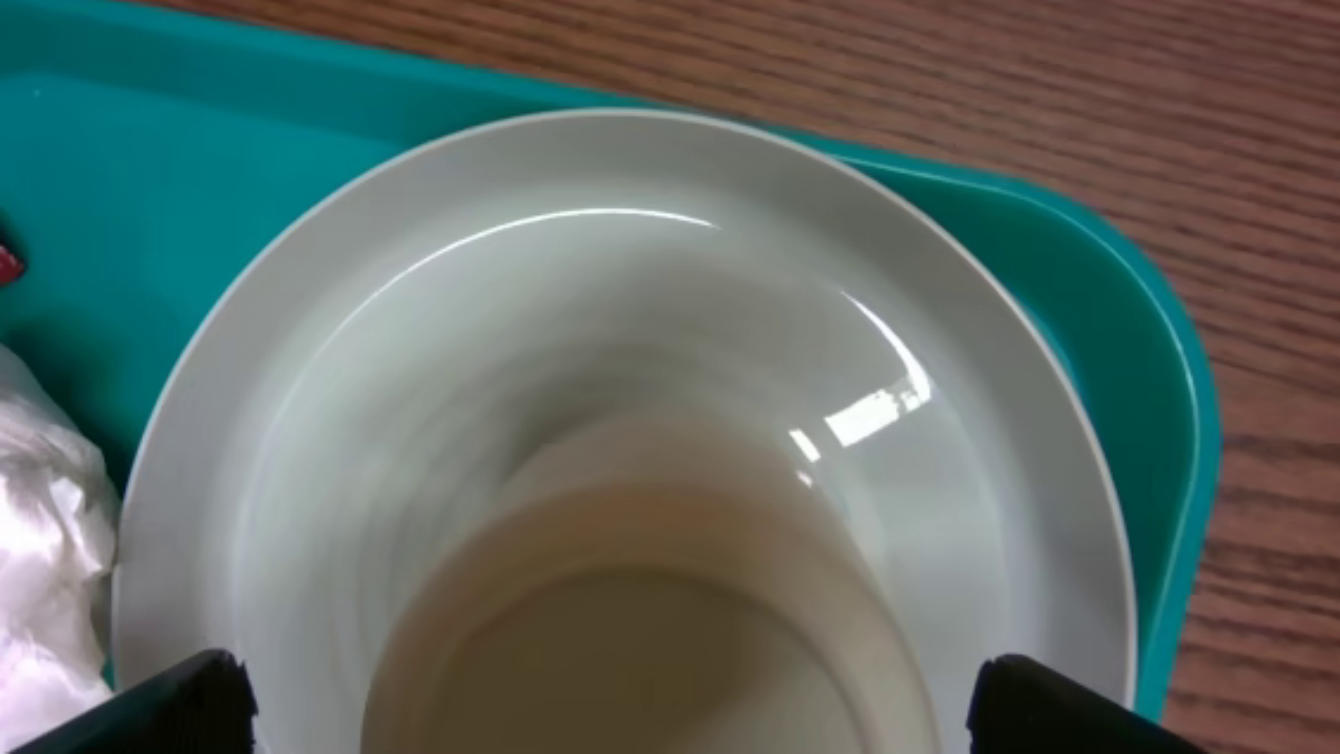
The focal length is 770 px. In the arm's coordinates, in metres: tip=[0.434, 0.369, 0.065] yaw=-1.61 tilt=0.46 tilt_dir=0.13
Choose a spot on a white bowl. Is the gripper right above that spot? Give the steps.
White bowl: pixel (586, 264)
Where the gripper would land: (636, 588)
Offset right in the picture ≈ -0.010 m
Offset up in the picture ≈ 0.066 m
Picture right, in the arm's axes = (cos(yaw), sin(yaw)) = (cos(-1.61), sin(-1.61)) = (-0.039, -0.999)
Picture up, in the arm's axes = (-sin(yaw), cos(yaw)) = (0.999, -0.039)
Move = offset right × picture right + offset up × picture up = -0.010 × (-0.039, -0.999) + 0.066 × (0.999, -0.039) = (0.066, 0.007) m
Goal = tip + move = (0.434, 0.369) + (0.066, 0.007) = (0.500, 0.376) m
Length of the move = √(0.066² + 0.007²) = 0.066 m
Lined up (within 0.02 m)? 0.066 ≥ 0.02, so no
